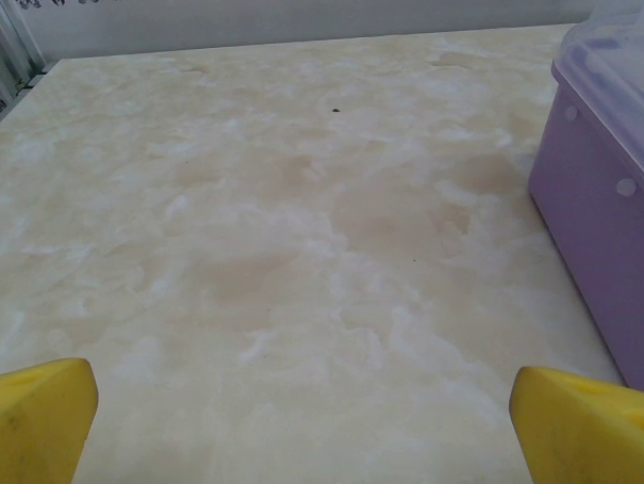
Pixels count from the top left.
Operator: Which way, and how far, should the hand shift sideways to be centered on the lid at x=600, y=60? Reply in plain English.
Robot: The horizontal offset in the image from the tool tip to the lid at x=600, y=60 is 0.117 m to the right.
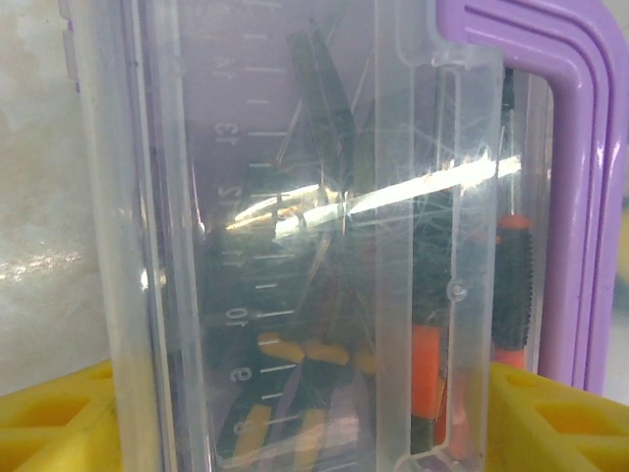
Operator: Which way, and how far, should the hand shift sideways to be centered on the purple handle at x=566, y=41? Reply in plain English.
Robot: The horizontal offset in the image from the tool tip to the purple handle at x=566, y=41 is 0.059 m to the right.
